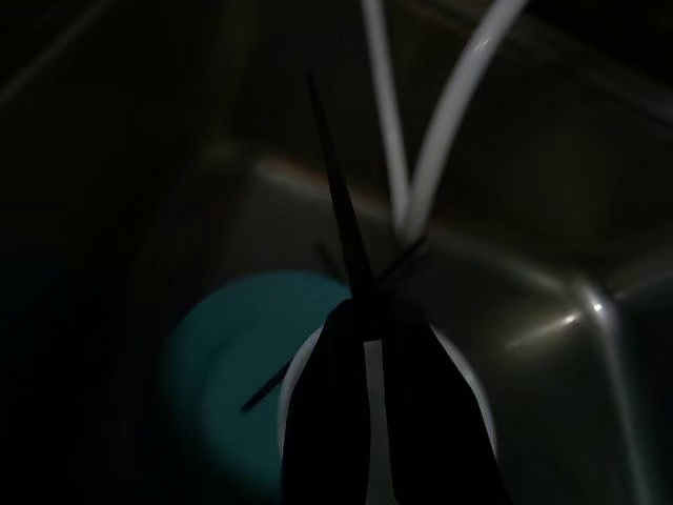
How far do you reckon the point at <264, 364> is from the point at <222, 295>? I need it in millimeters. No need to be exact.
57
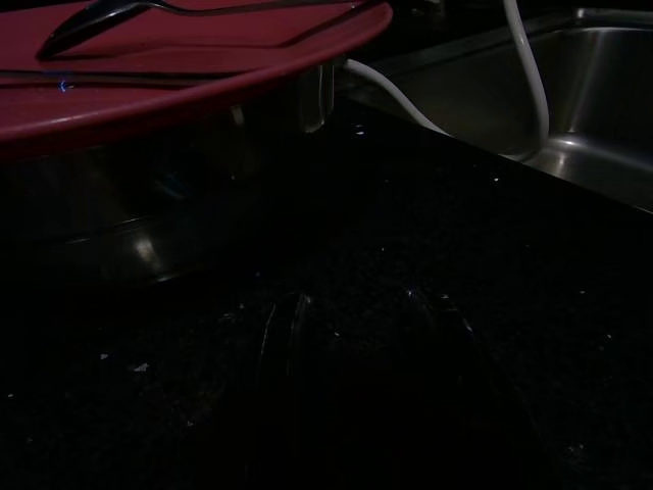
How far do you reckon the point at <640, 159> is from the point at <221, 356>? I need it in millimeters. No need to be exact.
663
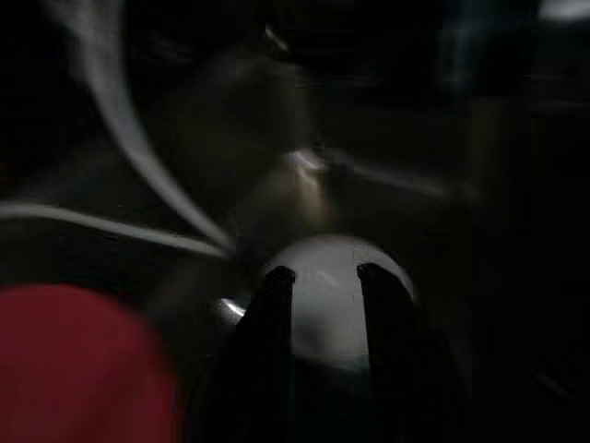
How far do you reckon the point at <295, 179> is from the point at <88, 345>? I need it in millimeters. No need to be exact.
456
